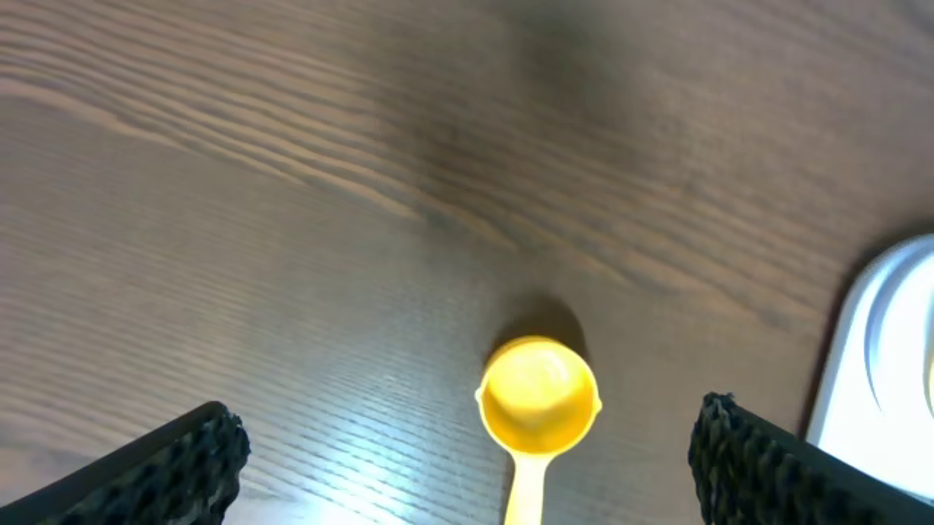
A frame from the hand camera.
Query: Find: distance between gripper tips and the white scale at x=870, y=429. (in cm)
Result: 29.8 cm
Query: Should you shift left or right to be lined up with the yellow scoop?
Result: Right
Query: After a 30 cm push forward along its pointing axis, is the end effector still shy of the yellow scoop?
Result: Nope
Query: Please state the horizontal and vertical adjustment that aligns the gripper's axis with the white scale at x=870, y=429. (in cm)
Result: 23.2 cm to the right; 13.4 cm down
